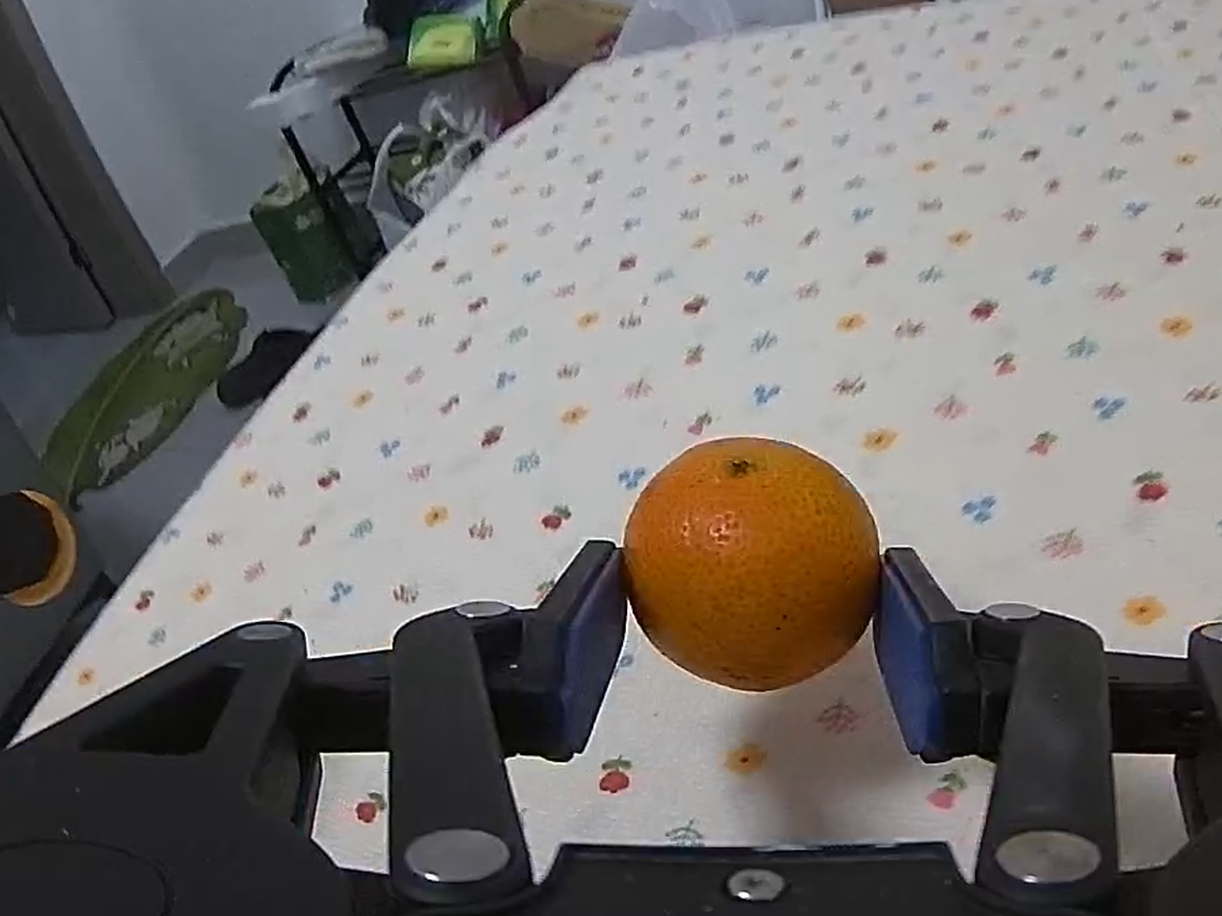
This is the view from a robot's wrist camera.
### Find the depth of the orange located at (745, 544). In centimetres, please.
Approximately 12.5 cm.

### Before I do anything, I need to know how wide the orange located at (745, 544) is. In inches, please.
Approximately 1.3 in.

